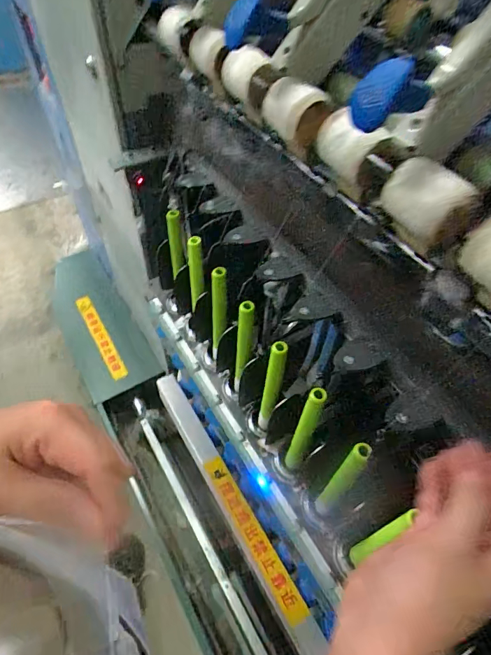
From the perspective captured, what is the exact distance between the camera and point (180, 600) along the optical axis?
3.511 ft

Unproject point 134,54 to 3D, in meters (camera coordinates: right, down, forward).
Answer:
(-0.174, -0.428, 0.627)

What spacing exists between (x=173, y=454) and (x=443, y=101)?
1.246 metres

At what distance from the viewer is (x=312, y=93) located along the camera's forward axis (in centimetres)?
30.7

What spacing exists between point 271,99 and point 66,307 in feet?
5.439

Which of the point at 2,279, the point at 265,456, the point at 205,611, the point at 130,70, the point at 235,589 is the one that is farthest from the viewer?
the point at 2,279

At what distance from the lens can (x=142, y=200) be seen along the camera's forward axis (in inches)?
30.58

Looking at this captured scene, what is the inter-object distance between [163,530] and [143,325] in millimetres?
697

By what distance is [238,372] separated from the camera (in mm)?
602

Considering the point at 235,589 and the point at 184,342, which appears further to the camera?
the point at 235,589

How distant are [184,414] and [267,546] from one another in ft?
1.160

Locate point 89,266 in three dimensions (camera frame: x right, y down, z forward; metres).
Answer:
(-0.693, -0.271, 1.772)

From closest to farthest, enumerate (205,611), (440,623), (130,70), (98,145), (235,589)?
1. (440,623)
2. (130,70)
3. (235,589)
4. (205,611)
5. (98,145)

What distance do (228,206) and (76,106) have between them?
105.1 centimetres

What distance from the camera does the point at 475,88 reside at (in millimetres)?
243

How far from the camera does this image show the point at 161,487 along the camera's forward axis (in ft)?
4.045

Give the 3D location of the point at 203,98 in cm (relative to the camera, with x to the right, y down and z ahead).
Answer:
(-5.7, -30.9, 53.8)

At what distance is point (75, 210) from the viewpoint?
7.906ft

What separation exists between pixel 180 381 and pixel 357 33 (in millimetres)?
805

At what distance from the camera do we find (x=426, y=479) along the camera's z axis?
0.916 ft

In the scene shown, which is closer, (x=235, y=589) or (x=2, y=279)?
(x=235, y=589)

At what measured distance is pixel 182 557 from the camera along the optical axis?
113.0cm

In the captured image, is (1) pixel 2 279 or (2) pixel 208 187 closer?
(2) pixel 208 187
